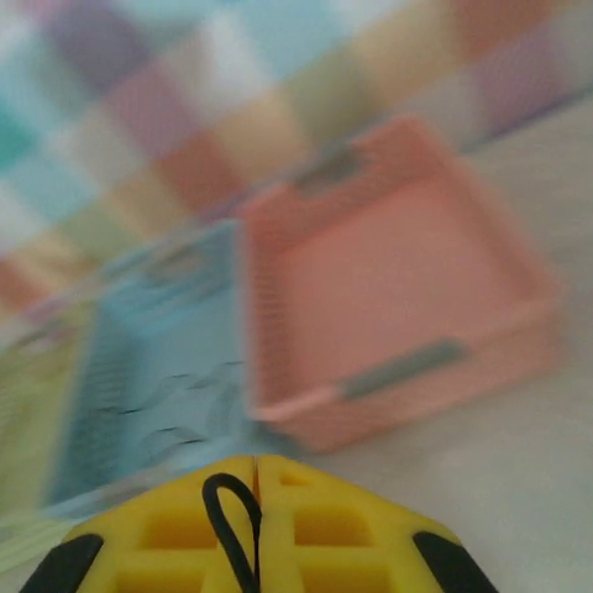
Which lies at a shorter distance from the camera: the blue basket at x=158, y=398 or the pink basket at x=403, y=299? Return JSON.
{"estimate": "pink basket"}
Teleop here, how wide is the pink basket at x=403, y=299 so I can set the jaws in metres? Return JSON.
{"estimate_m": 0.214}
